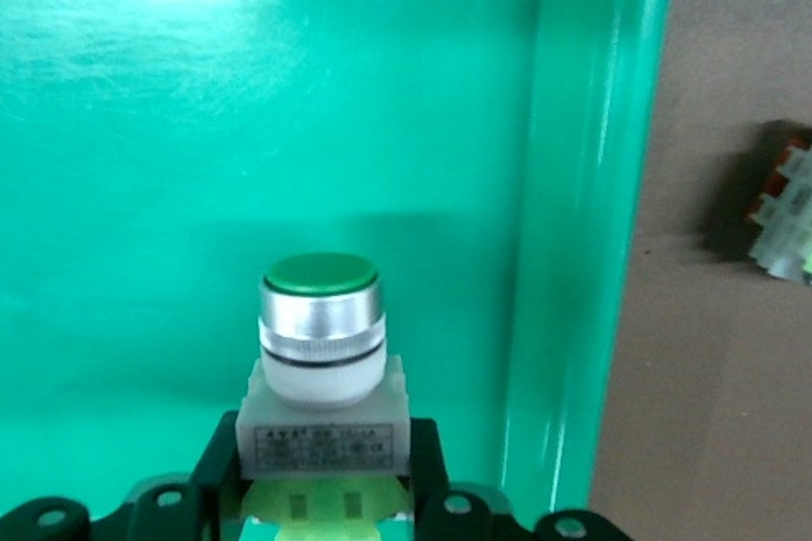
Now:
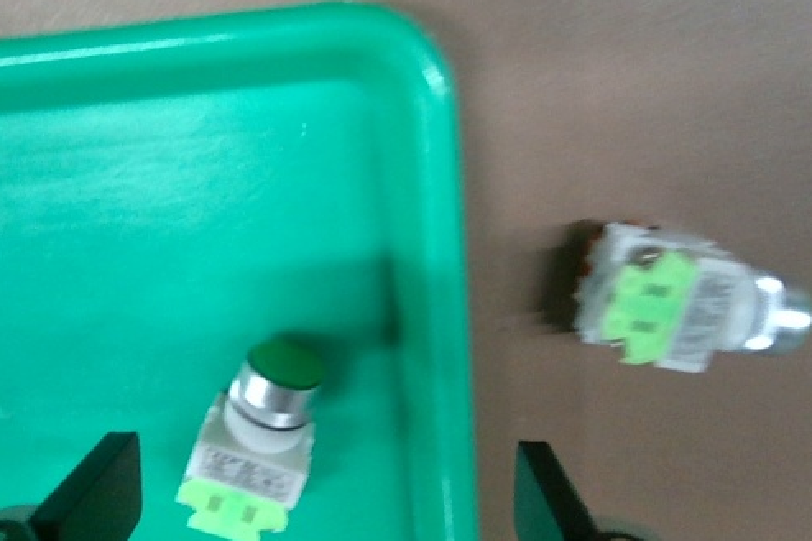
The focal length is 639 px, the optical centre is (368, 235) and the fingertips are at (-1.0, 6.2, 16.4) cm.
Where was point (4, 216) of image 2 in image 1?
[33, 50]
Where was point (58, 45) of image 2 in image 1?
out of view
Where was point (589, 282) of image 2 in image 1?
[782, 199]
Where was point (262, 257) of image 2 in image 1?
[360, 132]
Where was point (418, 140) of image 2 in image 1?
out of view
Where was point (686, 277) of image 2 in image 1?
out of view
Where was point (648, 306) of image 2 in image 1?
out of view
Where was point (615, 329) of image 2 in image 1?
out of view
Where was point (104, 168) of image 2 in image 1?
out of view
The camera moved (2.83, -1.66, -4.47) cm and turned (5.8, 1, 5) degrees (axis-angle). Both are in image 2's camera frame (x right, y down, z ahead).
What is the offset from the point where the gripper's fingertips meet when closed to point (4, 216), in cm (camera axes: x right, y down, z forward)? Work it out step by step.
Same point in image 1: (33, 50)
Lens distortion: small
With the camera's turn undone = (33, 50) rotated by (-5.8, -1, -5) degrees = (14, 147)
Shift in y = 147 - 216 = -69 px
Pixels from centre = 147 - 235 = -88 px
Depth = (focal length × move down - pixels from centre × move ahead) / shift = (639 × (-1.66) - (-88) × (-4.47)) / (-69) = (-1060.74 - 393.36) / (-69) = -1454.1 / (-69) = 21.1 cm
Right of the camera = (x - centre x) × depth / focal length = (4 - 368) × 21.1 / 639 = -12.0 cm
Down from the camera = (y - centre y) × depth / focal length = (216 - 235) × 21.1 / 639 = -0.6 cm
Offset = (right, down, depth) - fingertips = (-12.0, -0.6, 21.1) - (-1.0, 6.2, 16.4) = (-11.0, -6.8, 4.7) cm
Would closing now pinch that exact spot? no
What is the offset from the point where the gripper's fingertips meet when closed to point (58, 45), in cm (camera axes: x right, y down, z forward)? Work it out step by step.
Same point in image 1: out of view, so can't triangulate
Depth by eye ≈ 16.6 cm
Right of the camera = (x - centre x) × depth / focal length = (58 - 368) × 16.6 / 639 = -8.1 cm
Down from the camera = (y - centre y) × depth / focal length = (45 - 235) × 16.6 / 639 = -4.9 cm
Offset = (right, down, depth) - fingertips = (-8.1, -4.9, 16.6) - (-1.0, 6.2, 16.4) = (-7.1, -11.1, 0.2) cm
Would closing now pinch that exact spot? no
